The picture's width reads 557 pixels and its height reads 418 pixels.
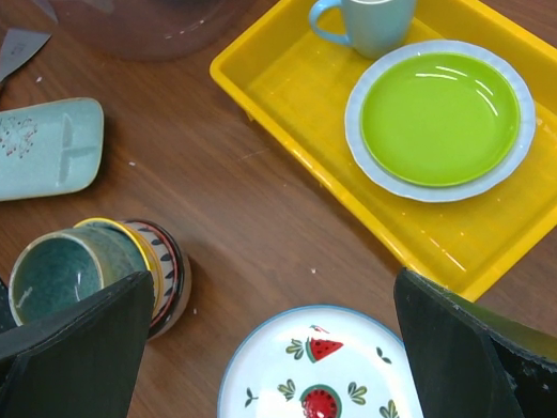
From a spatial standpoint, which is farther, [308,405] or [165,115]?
[165,115]

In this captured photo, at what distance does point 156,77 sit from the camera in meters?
0.581

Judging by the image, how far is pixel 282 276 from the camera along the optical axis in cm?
45.5

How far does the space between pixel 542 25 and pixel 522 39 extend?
95 mm

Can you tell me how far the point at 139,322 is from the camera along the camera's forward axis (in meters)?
0.132

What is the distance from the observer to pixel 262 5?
578 millimetres

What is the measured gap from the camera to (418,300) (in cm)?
12.3

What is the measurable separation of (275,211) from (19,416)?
414 millimetres

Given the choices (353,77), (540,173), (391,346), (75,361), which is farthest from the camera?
(353,77)

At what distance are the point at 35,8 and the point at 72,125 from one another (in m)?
0.261

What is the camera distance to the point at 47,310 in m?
0.370

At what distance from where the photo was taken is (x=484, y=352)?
0.083 meters

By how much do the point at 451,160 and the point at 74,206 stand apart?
1.505 feet

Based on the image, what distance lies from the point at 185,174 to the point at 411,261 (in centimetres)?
29.2

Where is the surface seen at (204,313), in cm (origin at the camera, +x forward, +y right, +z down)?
(46.2, -8.2, 11.7)

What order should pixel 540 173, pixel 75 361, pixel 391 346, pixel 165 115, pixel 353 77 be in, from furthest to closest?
pixel 165 115 → pixel 353 77 → pixel 540 173 → pixel 391 346 → pixel 75 361

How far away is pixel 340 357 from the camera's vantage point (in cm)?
40.8

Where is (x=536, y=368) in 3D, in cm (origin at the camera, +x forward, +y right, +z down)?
(6.7, 4.2, 2.6)

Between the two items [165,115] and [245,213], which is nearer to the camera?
[245,213]

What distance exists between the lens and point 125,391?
11.9 cm

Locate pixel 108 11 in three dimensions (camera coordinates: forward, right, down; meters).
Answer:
(0.474, -0.189, -0.220)

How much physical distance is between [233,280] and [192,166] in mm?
155

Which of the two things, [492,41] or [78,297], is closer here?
[78,297]
